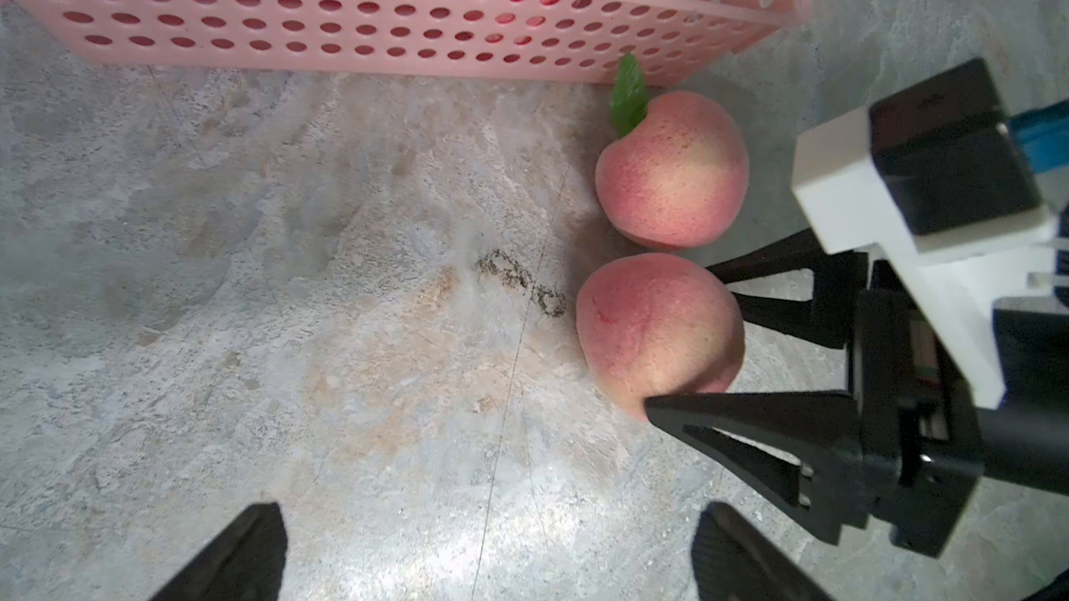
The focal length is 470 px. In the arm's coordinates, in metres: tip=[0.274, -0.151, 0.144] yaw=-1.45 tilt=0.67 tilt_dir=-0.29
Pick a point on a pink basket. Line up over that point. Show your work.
Pink basket: at (331, 16)
Where the gripper would land: (401, 410)
Error right in the picture ≈ -0.036 m
Error up in the picture ≈ 0.148 m
Picture right, in the arm's axes = (cos(yaw), sin(yaw)) = (cos(-1.45), sin(-1.45)) = (0.121, -0.993)
Picture up, in the arm's axes = (-sin(yaw), cos(yaw)) = (0.993, 0.121)
Move = error right · picture right + error up · picture up = -0.036 · (0.121, -0.993) + 0.148 · (0.993, 0.121) = (0.143, 0.054) m
Target = tip + move = (0.274, -0.151) + (0.143, 0.054) = (0.417, -0.097) m
Length of the move = √(0.143² + 0.054²) = 0.153 m
Already lined up (within 0.02 m)? 0.153 ≥ 0.02, so no
